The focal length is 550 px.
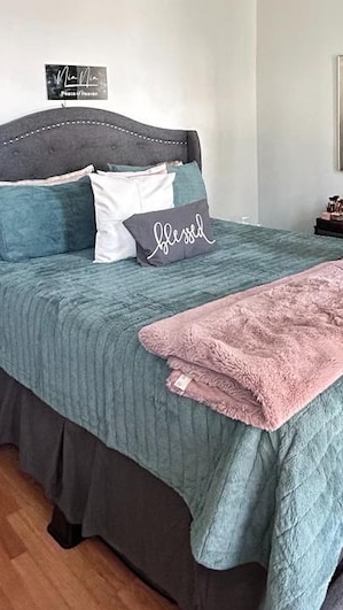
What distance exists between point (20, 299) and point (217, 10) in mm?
2633

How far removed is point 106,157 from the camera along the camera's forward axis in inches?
126

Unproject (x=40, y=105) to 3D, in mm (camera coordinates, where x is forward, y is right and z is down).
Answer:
(2980, -733, -1120)

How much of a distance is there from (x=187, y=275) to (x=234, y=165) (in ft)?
6.74

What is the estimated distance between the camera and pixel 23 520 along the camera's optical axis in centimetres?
226

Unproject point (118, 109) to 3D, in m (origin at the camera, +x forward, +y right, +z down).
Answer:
(3.31, -0.33, -1.22)

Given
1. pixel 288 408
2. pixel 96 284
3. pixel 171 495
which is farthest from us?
pixel 96 284

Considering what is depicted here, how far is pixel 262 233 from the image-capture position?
114 inches

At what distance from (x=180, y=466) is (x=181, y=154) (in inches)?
97.1

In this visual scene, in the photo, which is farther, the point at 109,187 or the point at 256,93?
the point at 256,93

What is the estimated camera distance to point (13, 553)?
2.11 m

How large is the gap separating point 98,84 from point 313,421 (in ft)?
8.38

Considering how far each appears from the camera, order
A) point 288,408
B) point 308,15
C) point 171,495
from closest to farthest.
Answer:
point 288,408
point 171,495
point 308,15

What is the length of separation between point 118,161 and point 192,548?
238cm

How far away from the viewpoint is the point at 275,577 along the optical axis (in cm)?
123

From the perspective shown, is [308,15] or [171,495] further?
[308,15]

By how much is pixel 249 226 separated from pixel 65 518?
1677mm

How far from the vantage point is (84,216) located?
2709mm

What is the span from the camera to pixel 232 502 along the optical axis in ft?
4.23

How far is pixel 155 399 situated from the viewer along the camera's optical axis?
61.5 inches

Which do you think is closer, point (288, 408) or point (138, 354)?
point (288, 408)

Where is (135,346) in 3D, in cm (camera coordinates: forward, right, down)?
(166, -10, 10)

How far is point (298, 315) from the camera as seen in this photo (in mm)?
1607
